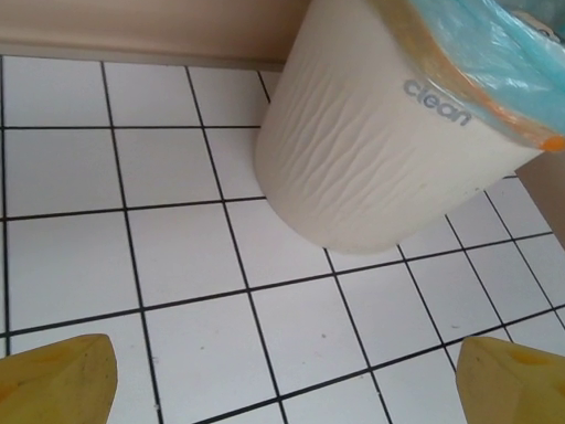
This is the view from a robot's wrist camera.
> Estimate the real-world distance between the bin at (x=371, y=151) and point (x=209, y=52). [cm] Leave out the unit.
33.0
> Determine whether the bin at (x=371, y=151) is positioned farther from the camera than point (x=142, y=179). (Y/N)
N
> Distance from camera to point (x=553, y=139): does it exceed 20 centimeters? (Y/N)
Y
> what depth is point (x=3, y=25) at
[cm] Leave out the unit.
46.4
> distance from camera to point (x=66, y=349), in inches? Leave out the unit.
3.3
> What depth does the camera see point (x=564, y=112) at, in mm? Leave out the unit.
268
